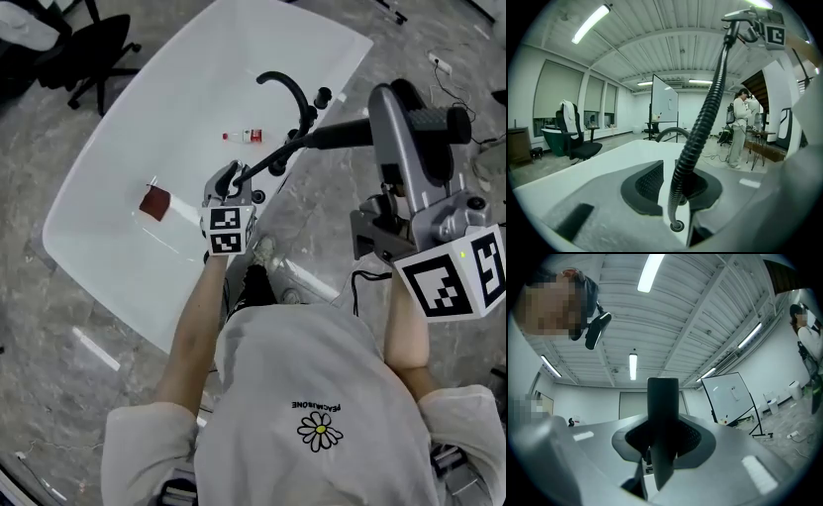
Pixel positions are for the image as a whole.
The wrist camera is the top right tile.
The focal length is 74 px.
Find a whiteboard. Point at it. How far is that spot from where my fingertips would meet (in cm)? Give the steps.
Where the fingertips would meet: pixel (672, 158), depth ≈ 11.0 cm
Whiteboard: pixel (665, 101), depth ≈ 161.0 cm
Forward = object depth - fingertip depth = 161.0 - 11.0 = 150.0 cm
Right of the fingertips ≈ -4.5 cm
Down from the fingertips ≈ -57.5 cm
Distance = sqrt(forward^2 + right^2 + down^2) = sqrt(150.0^2 + (-4.5)^2 + (-57.5)^2) = 160.7 cm
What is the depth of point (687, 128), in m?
4.111
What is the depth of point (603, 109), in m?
2.602
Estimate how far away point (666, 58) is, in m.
1.996
